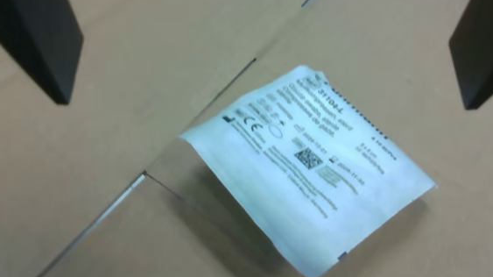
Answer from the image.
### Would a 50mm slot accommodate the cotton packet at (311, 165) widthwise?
No

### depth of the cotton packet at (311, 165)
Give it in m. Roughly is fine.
0.19

